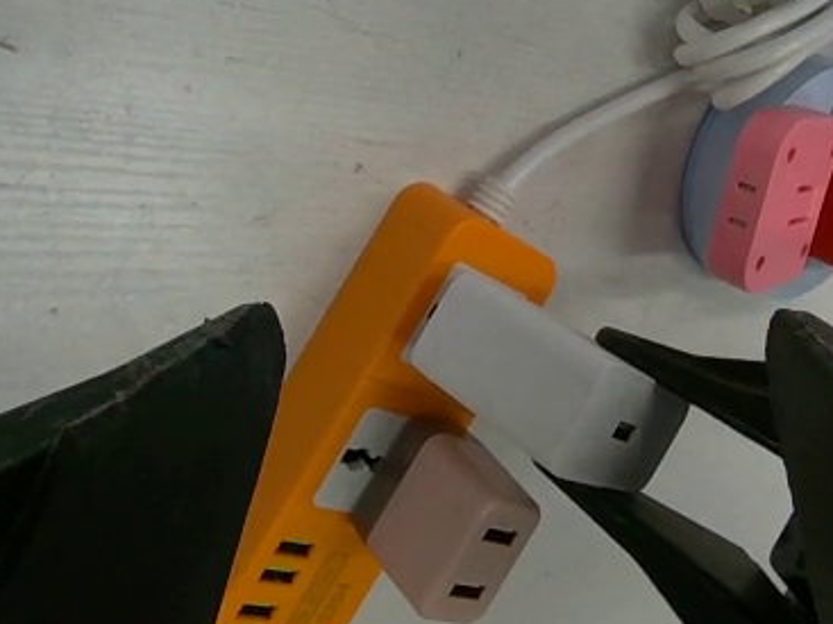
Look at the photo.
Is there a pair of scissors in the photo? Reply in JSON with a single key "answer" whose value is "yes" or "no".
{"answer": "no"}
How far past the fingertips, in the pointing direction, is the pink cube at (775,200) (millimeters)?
approx. 119mm
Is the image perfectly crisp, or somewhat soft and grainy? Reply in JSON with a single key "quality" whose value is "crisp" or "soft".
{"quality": "soft"}
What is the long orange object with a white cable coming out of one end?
A power strip
